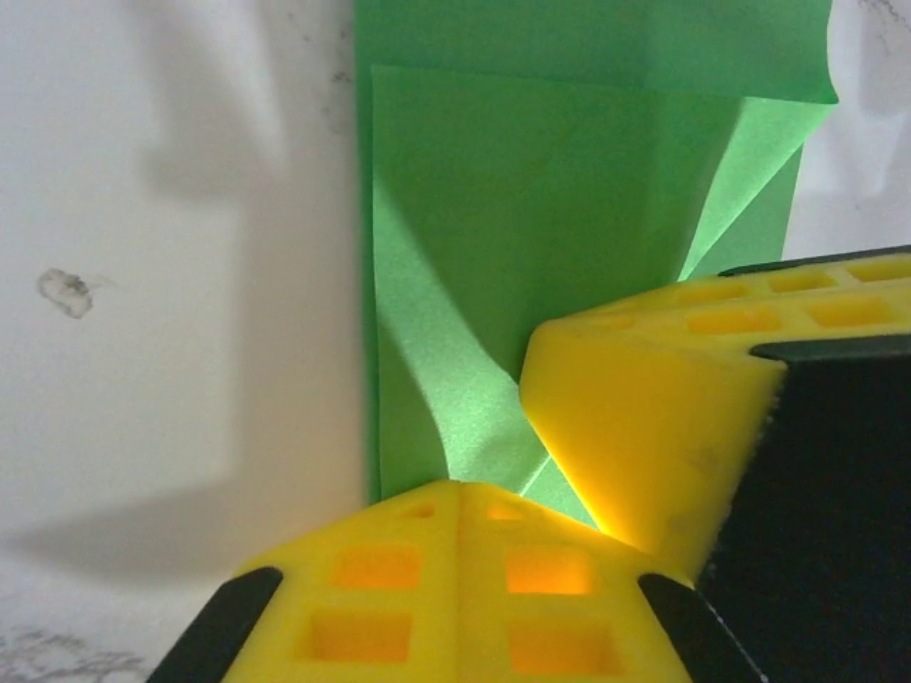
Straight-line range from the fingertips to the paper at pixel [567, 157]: 2.4 in.
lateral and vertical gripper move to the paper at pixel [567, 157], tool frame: Right by 0.6 in / up by 2.2 in.
